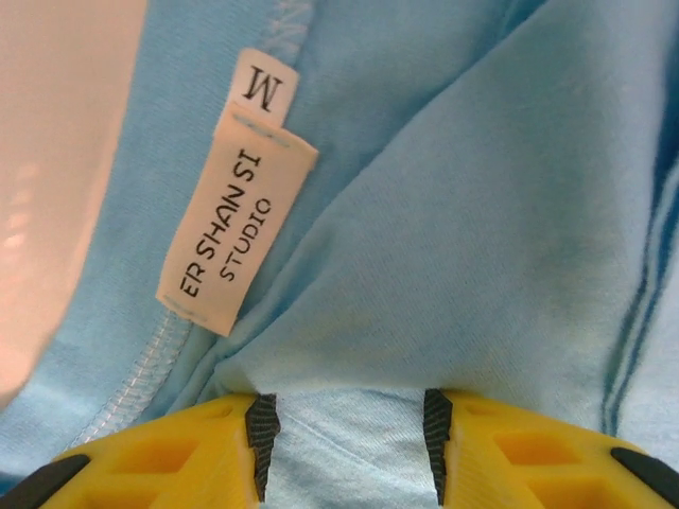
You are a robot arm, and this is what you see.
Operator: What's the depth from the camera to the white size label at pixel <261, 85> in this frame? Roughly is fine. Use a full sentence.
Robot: The z-distance from the camera to the white size label at pixel <261, 85> is 7 centimetres.
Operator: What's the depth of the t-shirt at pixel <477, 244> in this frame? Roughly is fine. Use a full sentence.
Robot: The z-distance from the camera to the t-shirt at pixel <477, 244> is 8 centimetres.
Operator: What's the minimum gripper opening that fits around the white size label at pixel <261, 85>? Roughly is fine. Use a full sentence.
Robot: Edge to edge, the white size label at pixel <261, 85> spans 1 centimetre.
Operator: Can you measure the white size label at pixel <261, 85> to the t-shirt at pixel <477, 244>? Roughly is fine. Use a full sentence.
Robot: The distance from the white size label at pixel <261, 85> to the t-shirt at pixel <477, 244> is 5 centimetres.
